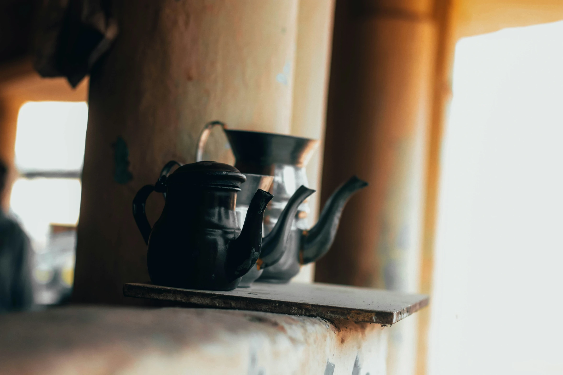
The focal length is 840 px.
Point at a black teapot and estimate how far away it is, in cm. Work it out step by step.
Location: (201, 227)
Edges: (192, 288), (210, 161)
Apparent size = √((210 - 192)² + (288 - 161)²) = 128 px
Actual size ≈ 15.7 cm
Depth = focal length · actual size / apparent size = 840 · 15.7 / 128 = 103.0 cm
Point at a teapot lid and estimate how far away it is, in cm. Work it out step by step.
Location: (209, 175)
Edges: (168, 176), (245, 177)
Apparent size = √((245 - 168)² + (177 - 176)²) = 77 px
Actual size ≈ 9.6 cm
Depth = focal length · actual size / apparent size = 840 · 9.6 / 77 = 104.7 cm
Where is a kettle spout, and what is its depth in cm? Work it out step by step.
Location: (247, 238)
Edges: (231, 281), (265, 191)
Apparent size = √((265 - 231)² + (281 - 191)²) = 96 px
Actual size ≈ 11.6 cm
Depth = focal length · actual size / apparent size = 840 · 11.6 / 96 = 101.5 cm
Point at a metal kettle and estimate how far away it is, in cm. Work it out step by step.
Location: (284, 188)
Edges: (218, 121), (321, 256)
Apparent size = √((321 - 218)² + (256 - 121)²) = 170 px
Actual size ≈ 24.5 cm
Depth = focal length · actual size / apparent size = 840 · 24.5 / 170 = 121.1 cm
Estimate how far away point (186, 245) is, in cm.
101.9
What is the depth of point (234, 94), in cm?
133.4
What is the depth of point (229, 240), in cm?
103.5
